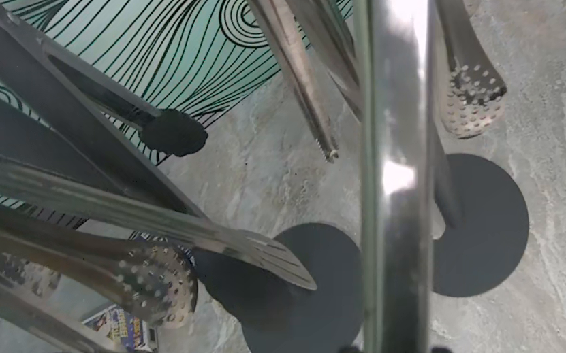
### Find the distance between pixel <470, 302> and the camera. Write numbers in words.
Four hundred twenty-four millimetres

### Find the depth of pixel <448, 321>. Write numbers in words.
Four hundred twenty-eight millimetres

### In this picture, how far from the camera is pixel <549, 86>? Write numbers in words.
Four hundred fifty-nine millimetres

### Which object lies further away from the lens, pixel <106, 169> or pixel <513, 43>?
Pixel <513, 43>

